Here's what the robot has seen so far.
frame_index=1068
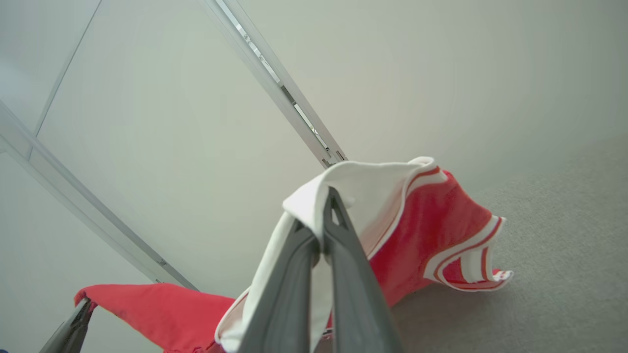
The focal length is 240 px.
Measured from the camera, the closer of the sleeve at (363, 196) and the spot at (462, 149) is the sleeve at (363, 196).
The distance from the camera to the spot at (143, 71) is 29.5 inches.
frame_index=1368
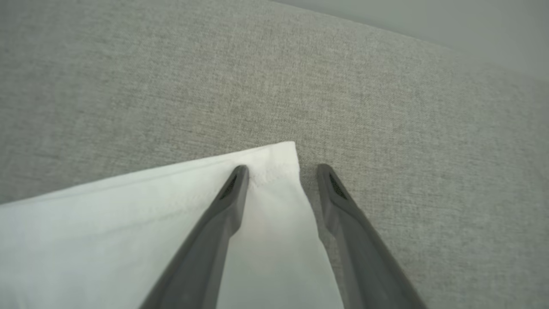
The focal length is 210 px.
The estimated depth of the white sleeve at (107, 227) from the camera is 3.2 inches.
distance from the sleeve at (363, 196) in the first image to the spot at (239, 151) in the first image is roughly 29.0 inches
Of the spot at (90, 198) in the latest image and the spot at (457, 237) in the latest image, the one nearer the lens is the spot at (90, 198) in the latest image.
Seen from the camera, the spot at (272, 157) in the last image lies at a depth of 3.9 inches.
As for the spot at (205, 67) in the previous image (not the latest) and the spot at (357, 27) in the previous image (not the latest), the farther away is the spot at (205, 67) in the previous image (not the latest).
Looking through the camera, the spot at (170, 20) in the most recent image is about 4.2 inches away.
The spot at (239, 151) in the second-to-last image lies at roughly 31.6 inches from the camera.
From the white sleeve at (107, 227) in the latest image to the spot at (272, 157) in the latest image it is 2.9 inches.
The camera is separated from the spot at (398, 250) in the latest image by 3.8 inches.
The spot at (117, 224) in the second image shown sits 3.3 inches from the camera.
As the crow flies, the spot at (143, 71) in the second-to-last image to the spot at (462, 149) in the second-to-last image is 38.4 inches.
